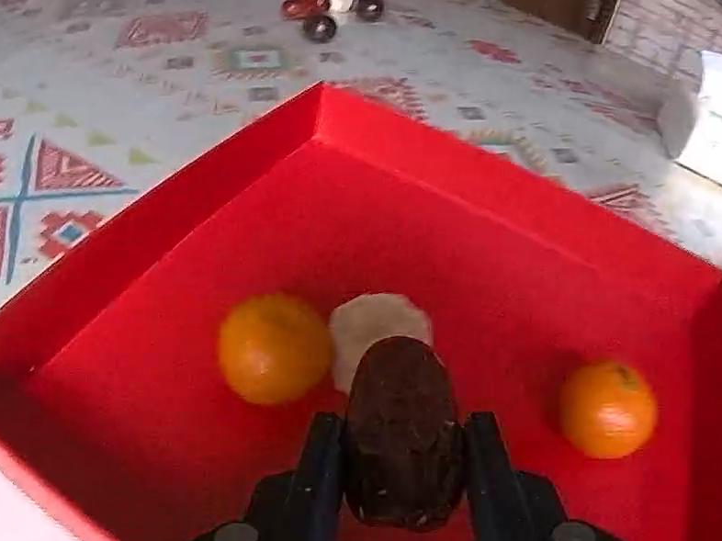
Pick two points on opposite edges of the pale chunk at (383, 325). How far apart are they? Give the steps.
Real size ~ 3.2 cm
Endpoints: (333, 356), (417, 306)
Apparent size = sqrt((417 - 333)**2 + (356 - 306)**2) = 98 px
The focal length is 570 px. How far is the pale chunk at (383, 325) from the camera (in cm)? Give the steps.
Distance from the camera = focal length * real size / apparent size = 570 * 3.2 / 98 = 18.6 cm
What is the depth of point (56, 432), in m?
0.14
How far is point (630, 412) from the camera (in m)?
0.18
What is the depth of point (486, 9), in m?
0.62
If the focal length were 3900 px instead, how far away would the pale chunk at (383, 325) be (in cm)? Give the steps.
Distance from the camera = focal length * real size / apparent size = 3900 * 3.2 / 98 = 127.3 cm
